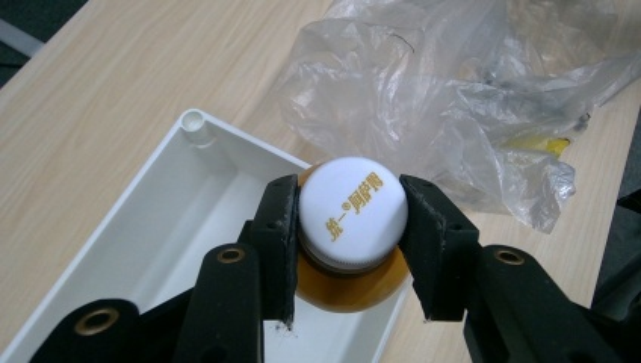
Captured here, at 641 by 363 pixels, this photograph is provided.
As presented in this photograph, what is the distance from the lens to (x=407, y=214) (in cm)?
9.5

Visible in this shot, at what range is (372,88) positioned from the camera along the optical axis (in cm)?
23.7

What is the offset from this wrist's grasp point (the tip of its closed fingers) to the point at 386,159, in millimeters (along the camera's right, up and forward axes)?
(37, 23, 122)

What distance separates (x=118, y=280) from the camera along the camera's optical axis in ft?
0.834

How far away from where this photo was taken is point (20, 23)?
1236 mm

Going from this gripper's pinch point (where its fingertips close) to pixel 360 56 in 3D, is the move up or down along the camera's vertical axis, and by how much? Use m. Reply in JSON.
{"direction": "up", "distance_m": 0.098}

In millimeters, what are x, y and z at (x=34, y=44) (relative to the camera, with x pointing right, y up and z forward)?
(-1043, 499, 1187)

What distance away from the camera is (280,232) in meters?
0.074

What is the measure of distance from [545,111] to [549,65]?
122 mm

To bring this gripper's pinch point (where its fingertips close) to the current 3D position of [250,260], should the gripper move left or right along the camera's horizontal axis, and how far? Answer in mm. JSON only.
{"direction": "left", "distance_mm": 24}

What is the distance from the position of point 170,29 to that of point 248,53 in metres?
0.098

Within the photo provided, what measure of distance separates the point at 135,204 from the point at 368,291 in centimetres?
19.7

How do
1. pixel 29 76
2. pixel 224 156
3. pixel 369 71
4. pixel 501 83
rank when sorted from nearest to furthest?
pixel 369 71
pixel 224 156
pixel 501 83
pixel 29 76

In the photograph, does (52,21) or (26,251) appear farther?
(52,21)

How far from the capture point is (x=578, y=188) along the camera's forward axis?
31.3cm

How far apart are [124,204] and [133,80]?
187mm

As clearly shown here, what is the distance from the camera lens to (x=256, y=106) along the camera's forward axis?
0.339 m

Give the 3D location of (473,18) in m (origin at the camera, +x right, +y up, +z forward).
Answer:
(0.136, 0.145, 0.290)

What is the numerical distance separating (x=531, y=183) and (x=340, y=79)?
0.143 meters

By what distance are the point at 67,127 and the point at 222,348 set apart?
38.2 centimetres

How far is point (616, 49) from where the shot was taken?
360 millimetres

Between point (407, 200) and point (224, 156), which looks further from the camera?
point (224, 156)

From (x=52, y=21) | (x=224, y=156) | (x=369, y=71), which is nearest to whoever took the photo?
(x=369, y=71)

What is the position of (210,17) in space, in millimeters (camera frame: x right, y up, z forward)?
(-126, 189, 375)

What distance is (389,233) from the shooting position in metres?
0.091

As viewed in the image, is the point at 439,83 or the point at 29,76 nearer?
the point at 439,83

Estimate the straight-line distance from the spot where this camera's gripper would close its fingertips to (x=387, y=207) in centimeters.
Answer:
2.3
